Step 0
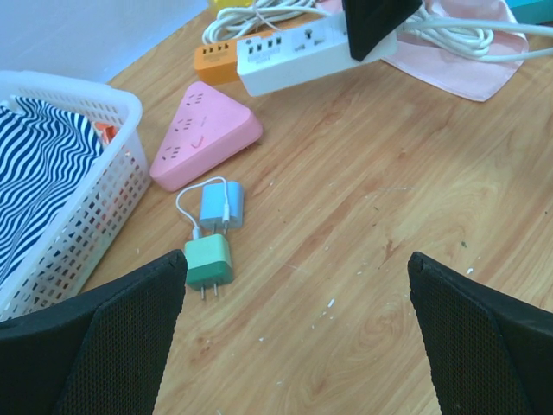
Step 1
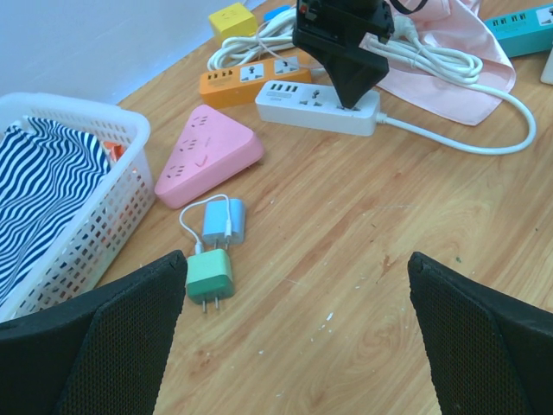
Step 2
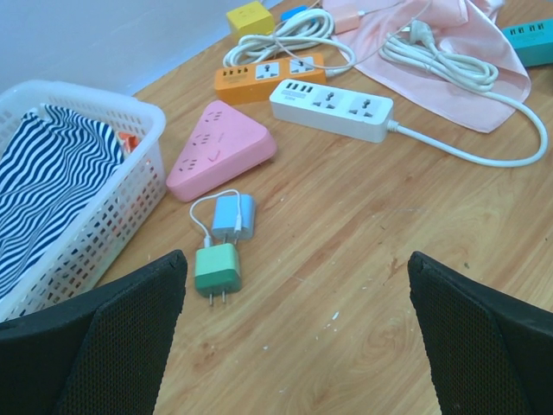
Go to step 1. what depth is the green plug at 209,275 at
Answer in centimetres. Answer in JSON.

{"estimate_cm": 36.4}

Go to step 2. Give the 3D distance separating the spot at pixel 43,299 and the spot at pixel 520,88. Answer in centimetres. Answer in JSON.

{"estimate_cm": 57.0}

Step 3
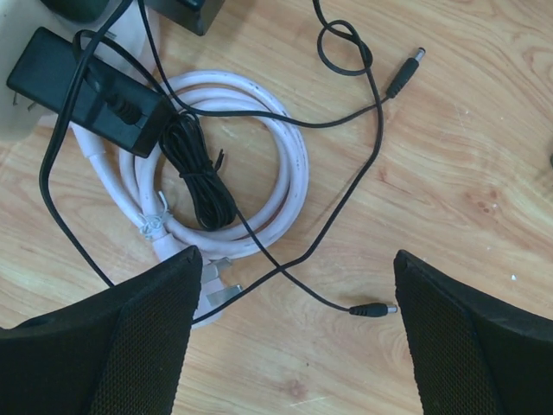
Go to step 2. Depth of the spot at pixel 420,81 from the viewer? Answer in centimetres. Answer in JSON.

{"estimate_cm": 48.3}

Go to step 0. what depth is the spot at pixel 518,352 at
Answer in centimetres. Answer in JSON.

{"estimate_cm": 7.1}

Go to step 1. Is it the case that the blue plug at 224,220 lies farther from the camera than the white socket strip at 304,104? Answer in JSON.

{"estimate": false}

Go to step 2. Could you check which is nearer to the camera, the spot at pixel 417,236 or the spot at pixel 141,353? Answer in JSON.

{"estimate": "spot at pixel 141,353"}

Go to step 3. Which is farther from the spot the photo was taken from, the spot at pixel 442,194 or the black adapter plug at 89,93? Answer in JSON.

{"estimate": "spot at pixel 442,194"}

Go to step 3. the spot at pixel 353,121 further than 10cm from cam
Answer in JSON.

{"estimate": true}

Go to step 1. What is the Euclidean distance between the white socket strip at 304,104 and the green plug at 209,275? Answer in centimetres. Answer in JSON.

{"estimate_cm": 24.6}

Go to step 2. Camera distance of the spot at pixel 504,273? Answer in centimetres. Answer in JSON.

{"estimate_cm": 33.0}

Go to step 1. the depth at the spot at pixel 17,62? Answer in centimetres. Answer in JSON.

{"estimate_cm": 51.6}

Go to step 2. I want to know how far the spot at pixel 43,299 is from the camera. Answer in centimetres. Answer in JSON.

{"estimate_cm": 34.0}

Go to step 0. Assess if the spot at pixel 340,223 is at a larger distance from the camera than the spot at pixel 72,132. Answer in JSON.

{"estimate": false}

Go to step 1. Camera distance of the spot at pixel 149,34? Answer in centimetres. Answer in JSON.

{"estimate_cm": 61.4}

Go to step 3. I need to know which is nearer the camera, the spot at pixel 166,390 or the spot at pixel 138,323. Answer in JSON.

{"estimate": "spot at pixel 138,323"}

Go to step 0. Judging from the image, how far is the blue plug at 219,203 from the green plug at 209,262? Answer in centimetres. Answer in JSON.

{"estimate_cm": 6.4}

